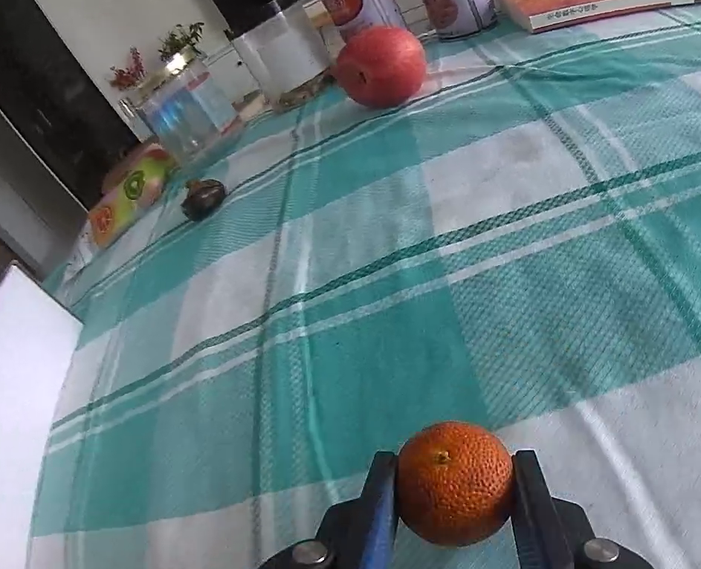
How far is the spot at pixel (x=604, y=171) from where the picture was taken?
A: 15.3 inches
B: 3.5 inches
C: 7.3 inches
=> C
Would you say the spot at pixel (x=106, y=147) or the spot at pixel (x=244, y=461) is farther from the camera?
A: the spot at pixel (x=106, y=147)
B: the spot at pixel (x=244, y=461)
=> A
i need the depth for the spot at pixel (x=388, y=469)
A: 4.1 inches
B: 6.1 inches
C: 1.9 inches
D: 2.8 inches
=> A
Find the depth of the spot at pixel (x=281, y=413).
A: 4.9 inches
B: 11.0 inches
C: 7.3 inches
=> C
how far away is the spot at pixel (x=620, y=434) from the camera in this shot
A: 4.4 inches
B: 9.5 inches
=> A
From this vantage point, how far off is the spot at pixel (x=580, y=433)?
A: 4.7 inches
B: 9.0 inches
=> A
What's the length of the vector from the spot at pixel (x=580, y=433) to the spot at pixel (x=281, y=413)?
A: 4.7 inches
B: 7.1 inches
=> A
